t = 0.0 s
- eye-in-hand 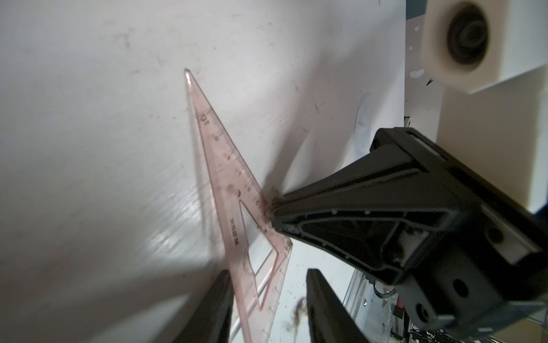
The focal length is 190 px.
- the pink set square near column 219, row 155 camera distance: 9 cm.
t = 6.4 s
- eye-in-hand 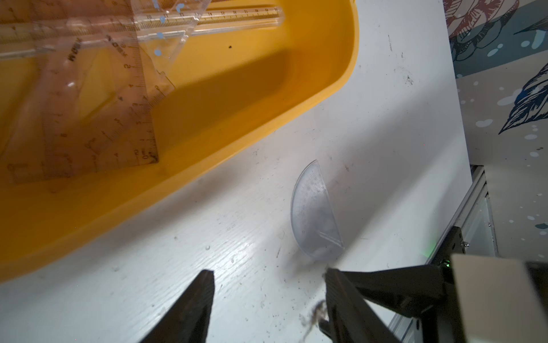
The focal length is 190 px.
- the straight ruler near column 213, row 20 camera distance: 15 cm.
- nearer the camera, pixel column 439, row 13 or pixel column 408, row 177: Pixel column 408, row 177.
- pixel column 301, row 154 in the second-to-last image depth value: 14 cm.
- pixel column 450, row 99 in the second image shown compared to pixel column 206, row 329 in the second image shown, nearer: Pixel column 206, row 329 in the second image shown.
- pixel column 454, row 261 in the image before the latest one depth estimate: 8 cm.
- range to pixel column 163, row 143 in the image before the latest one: 7 cm.
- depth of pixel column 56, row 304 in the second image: 11 cm.
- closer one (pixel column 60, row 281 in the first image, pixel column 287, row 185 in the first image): Pixel column 60, row 281 in the first image.
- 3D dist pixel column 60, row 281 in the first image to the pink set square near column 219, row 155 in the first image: 6 cm.
